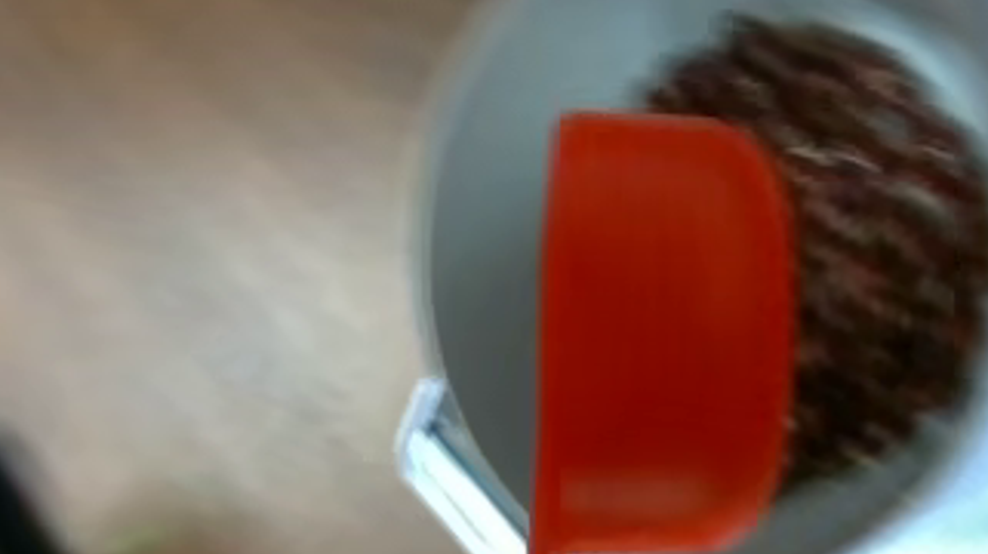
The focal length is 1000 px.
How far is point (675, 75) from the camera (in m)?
0.214
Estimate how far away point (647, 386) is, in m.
0.097
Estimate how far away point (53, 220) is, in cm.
48.3
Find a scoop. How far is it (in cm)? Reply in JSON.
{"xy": [666, 253], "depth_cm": 10.0}
